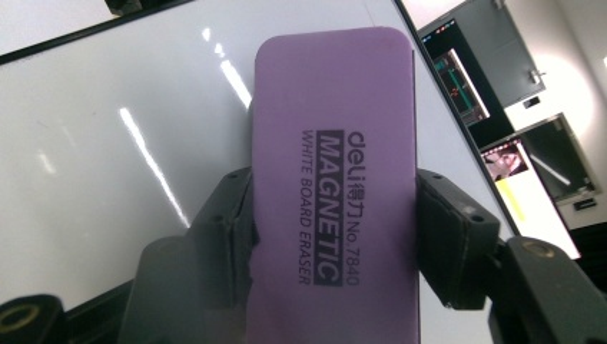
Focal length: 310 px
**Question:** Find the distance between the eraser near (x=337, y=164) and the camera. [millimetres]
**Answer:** 84 mm

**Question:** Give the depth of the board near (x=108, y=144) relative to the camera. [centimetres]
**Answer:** 11.2 cm

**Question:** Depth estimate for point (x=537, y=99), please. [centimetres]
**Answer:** 328.5 cm

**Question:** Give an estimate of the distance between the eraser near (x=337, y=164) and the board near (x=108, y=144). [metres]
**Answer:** 0.085 m

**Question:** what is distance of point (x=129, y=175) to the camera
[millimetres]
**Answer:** 113 mm

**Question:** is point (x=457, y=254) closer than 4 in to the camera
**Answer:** yes

